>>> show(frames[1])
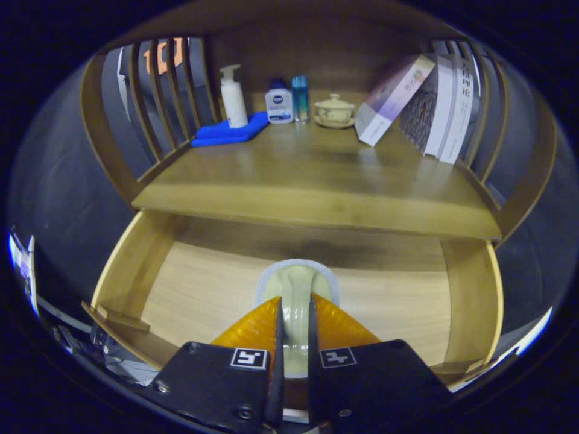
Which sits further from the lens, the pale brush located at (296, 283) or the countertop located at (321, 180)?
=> the countertop
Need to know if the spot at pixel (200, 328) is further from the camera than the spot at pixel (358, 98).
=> no
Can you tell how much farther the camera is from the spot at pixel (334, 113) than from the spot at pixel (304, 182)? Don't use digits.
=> ten centimetres
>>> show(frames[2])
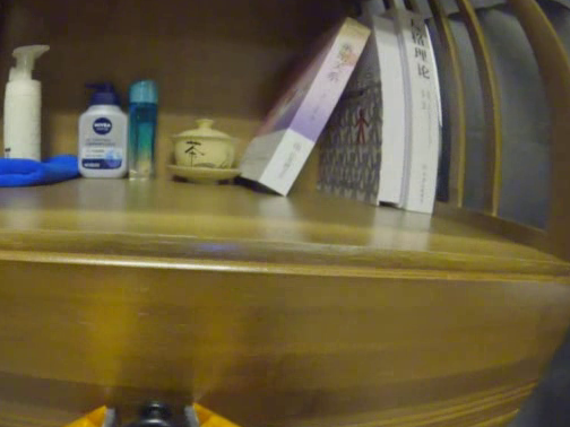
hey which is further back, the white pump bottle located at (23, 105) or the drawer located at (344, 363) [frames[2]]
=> the white pump bottle
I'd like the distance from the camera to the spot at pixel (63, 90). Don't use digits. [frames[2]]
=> forty centimetres
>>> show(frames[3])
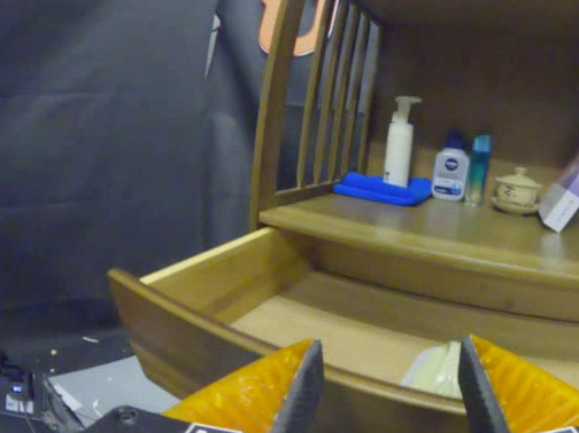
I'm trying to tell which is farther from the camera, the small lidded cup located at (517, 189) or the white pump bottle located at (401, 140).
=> the white pump bottle
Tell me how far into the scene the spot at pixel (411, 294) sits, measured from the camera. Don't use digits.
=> forty-seven centimetres
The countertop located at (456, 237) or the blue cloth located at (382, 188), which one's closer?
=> the countertop
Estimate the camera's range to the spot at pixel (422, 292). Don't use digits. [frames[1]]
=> twenty-one centimetres
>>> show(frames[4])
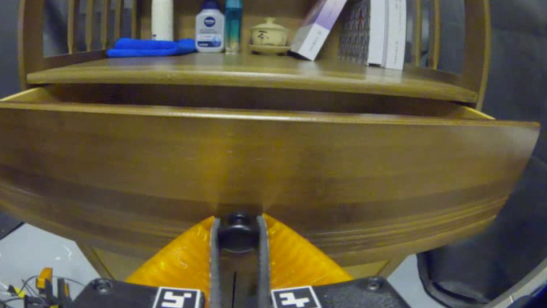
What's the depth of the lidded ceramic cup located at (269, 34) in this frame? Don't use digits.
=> forty-three centimetres
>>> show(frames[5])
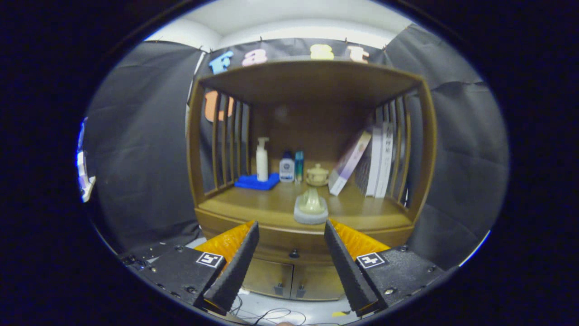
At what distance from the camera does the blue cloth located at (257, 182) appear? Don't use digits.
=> forty-nine centimetres
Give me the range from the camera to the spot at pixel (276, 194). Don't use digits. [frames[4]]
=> fifteen centimetres
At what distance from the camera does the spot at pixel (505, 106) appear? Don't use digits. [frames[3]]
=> fifty-five centimetres
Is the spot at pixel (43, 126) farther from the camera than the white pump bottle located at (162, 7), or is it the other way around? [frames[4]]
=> the white pump bottle located at (162, 7)
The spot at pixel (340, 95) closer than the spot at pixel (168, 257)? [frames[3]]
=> yes
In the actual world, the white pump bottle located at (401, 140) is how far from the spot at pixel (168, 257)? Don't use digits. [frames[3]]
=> ninety-four centimetres
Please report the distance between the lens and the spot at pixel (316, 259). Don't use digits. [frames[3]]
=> fifty-three centimetres
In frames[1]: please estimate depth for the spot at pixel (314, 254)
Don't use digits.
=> twenty-eight centimetres
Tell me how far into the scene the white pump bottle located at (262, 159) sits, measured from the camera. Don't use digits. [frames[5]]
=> fifty-five centimetres
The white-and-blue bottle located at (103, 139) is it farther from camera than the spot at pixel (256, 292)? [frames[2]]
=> yes
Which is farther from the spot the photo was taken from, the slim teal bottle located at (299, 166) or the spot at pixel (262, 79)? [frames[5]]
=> the slim teal bottle located at (299, 166)
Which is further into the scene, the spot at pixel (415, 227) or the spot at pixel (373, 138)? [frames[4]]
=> the spot at pixel (415, 227)
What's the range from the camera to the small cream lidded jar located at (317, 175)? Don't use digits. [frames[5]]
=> fifty-two centimetres
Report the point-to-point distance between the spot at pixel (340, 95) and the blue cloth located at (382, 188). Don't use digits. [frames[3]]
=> nineteen centimetres
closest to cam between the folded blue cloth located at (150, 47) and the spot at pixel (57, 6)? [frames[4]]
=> the folded blue cloth located at (150, 47)
